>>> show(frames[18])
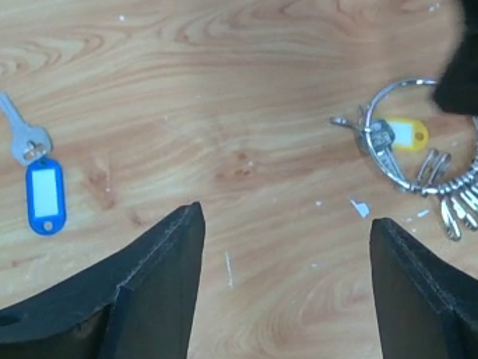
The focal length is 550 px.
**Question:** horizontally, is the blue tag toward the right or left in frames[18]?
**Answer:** left

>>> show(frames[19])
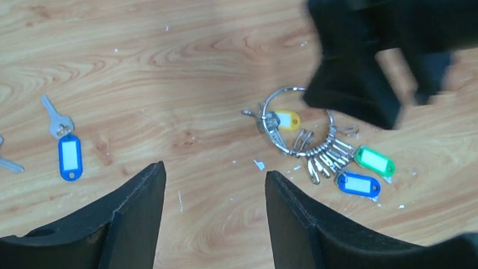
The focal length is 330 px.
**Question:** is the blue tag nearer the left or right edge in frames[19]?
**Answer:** left

